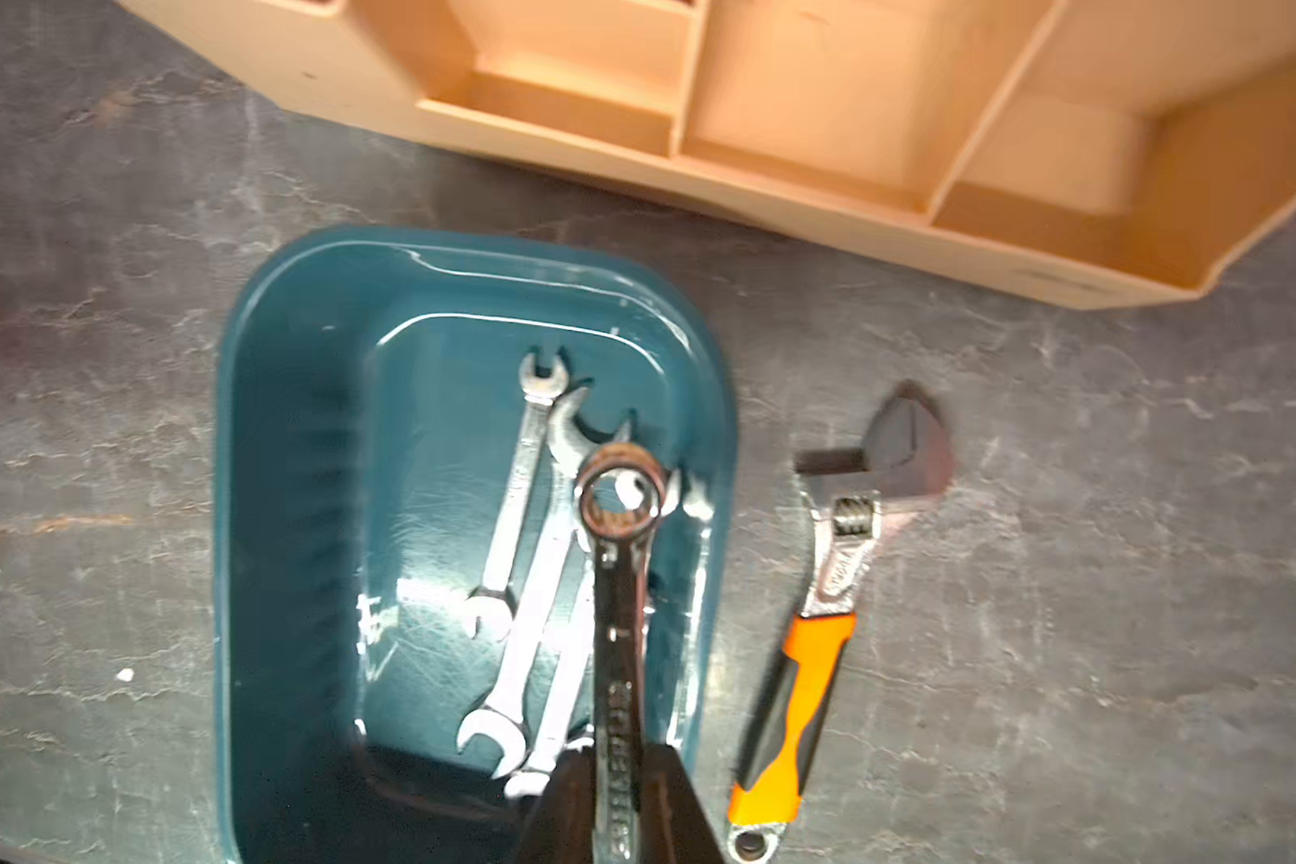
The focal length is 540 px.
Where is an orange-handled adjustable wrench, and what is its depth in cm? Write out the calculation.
Pixel: (868, 489)
Edges: (737, 774), (912, 390)
Apparent span = sqrt((912 - 737)**2 + (774 - 390)**2) = 422 px
Real span ~ 17.0 cm
Depth = focal length * real span / apparent span = 540 * 17.0 / 422 = 21.8 cm
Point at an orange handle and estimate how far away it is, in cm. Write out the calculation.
Pixel: (788, 723)
Edges: (757, 824), (820, 617)
Apparent span = sqrt((820 - 757)**2 + (824 - 617)**2) = 216 px
Real span ~ 9.4 cm
Depth = focal length * real span / apparent span = 540 * 9.4 / 216 = 23.5 cm
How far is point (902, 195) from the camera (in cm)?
17.4
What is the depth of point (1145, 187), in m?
0.189
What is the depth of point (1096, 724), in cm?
23.4
